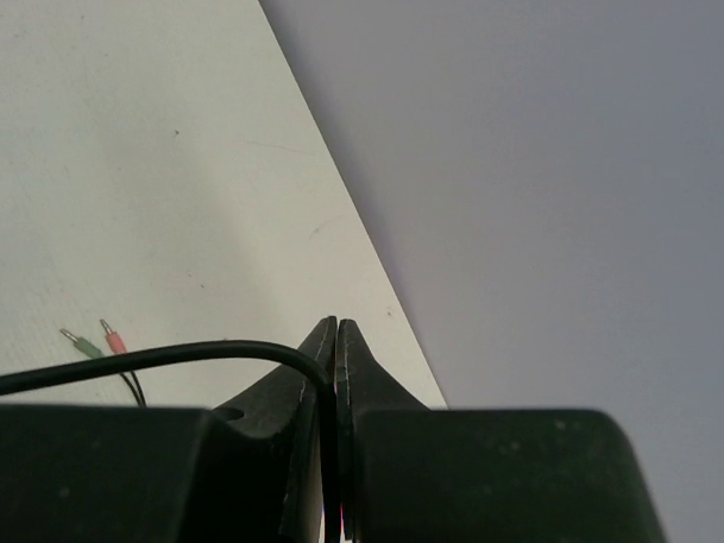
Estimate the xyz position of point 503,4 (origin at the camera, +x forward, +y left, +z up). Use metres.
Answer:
(0.372, -0.113, 0.213)

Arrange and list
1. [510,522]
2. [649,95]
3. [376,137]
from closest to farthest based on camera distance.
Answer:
[510,522], [649,95], [376,137]

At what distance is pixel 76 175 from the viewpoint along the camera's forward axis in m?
0.390

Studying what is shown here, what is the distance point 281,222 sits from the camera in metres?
0.497

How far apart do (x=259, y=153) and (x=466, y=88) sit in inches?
8.76

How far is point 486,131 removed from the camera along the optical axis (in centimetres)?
42.3

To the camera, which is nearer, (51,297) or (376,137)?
(51,297)

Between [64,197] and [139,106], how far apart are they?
0.114 m

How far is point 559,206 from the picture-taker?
40.2 cm

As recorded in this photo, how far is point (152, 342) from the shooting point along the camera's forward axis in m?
0.396

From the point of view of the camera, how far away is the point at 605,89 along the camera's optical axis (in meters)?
0.346

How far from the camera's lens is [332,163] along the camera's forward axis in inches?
21.90

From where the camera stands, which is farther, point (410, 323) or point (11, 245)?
point (410, 323)

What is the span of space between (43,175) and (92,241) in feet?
0.212

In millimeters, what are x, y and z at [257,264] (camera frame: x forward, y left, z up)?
(471, 106, 7)

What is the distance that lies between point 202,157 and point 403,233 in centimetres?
23.1

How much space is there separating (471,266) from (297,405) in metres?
0.428

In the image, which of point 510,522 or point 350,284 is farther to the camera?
point 350,284

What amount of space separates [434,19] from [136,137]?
291 millimetres

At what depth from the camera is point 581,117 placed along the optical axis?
0.364 m

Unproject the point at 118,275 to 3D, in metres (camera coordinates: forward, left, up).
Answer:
(0.392, 0.208, -0.003)

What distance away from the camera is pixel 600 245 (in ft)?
1.280

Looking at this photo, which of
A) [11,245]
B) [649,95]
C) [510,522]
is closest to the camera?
[510,522]
